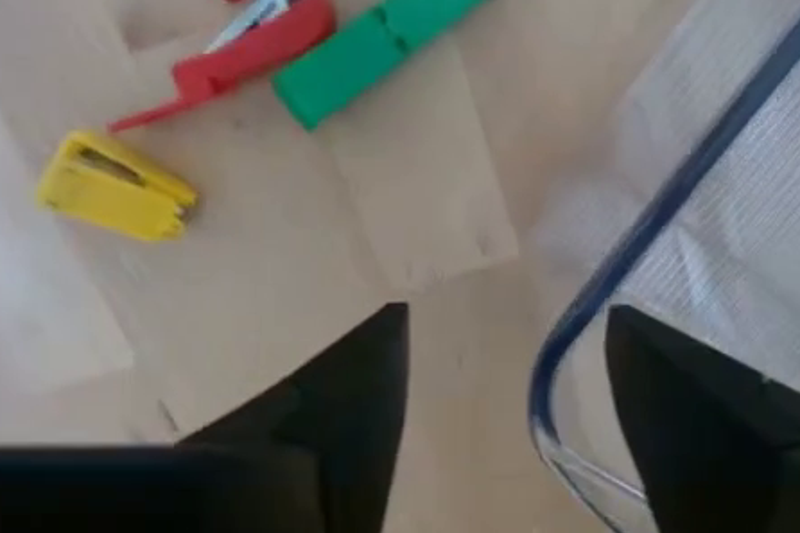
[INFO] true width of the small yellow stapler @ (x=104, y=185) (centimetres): 2.5
